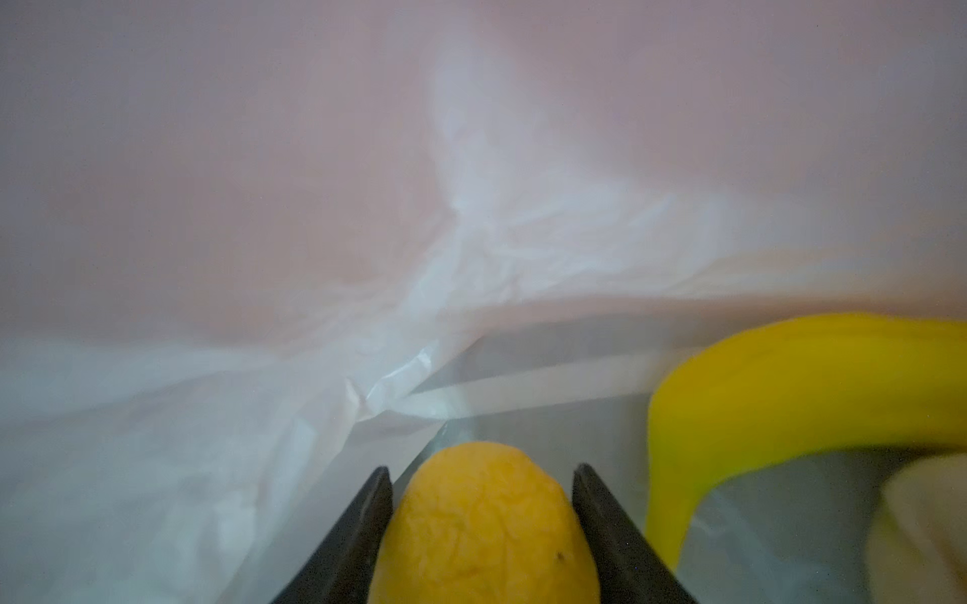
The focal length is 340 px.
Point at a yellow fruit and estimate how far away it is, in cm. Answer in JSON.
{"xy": [485, 535], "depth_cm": 7.2}
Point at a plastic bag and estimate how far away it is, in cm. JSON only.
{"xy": [307, 192], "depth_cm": 19.7}
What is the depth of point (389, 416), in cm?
15.3
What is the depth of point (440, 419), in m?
0.143
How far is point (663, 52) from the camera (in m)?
0.133
